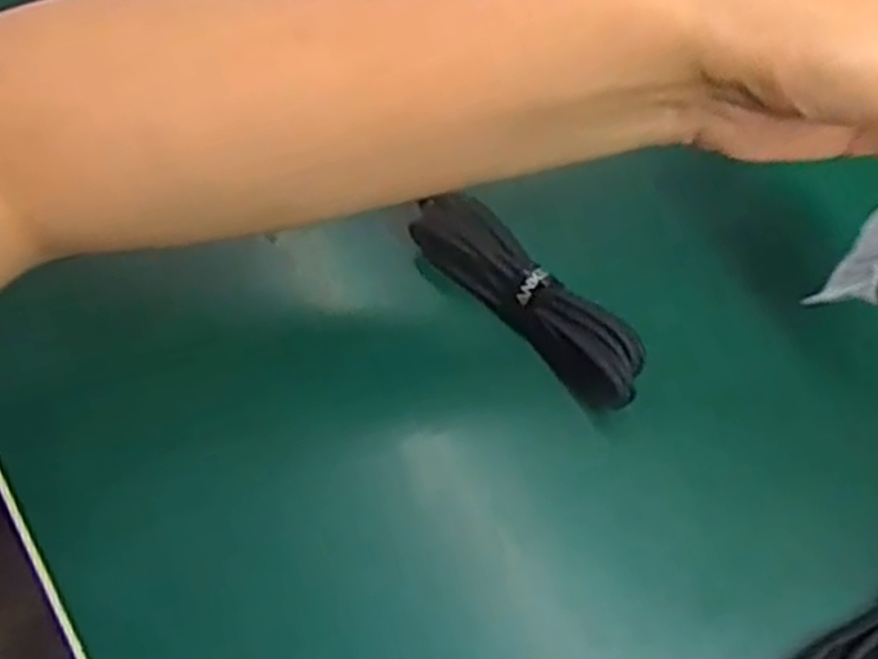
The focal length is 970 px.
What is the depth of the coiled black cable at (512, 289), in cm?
37.4
